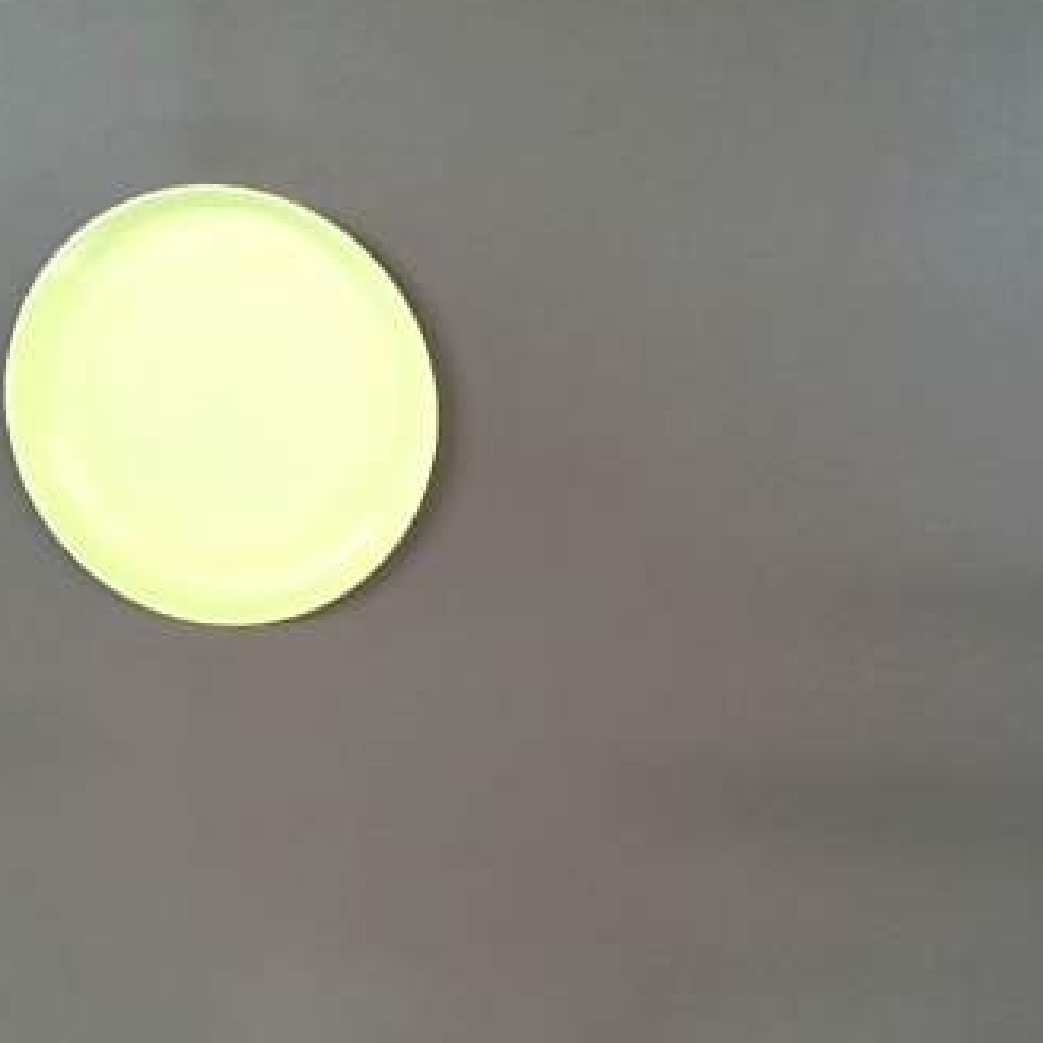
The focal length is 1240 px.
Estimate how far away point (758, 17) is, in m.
0.49
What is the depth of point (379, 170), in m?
0.51
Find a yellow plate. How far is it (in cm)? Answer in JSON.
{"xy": [221, 379], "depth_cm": 53.7}
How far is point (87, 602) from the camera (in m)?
0.58
